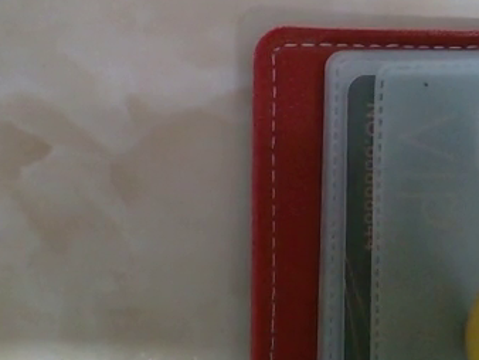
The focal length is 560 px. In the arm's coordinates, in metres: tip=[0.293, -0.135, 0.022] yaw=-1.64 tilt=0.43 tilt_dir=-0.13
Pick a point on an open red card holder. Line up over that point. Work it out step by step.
Open red card holder: at (286, 189)
Where the gripper would land: (189, 288)
Offset right in the image ≈ 0.018 m
Offset up in the image ≈ 0.019 m
Image right, in the arm's axes = (cos(yaw), sin(yaw)) = (cos(-1.64), sin(-1.64)) = (-0.069, -0.998)
Image up, in the arm's axes = (-sin(yaw), cos(yaw)) = (0.998, -0.069)
Move = offset right × image right + offset up × image up = 0.018 × (-0.069, -0.998) + 0.019 × (0.998, -0.069) = (0.018, -0.019) m
New position = tip + move = (0.293, -0.135) + (0.018, -0.019) = (0.311, -0.154) m
Distance to move = √(0.018² + (-0.019)²) = 0.026 m
Lined up already (within 0.02 m)? 0.026 ≥ 0.02, so no
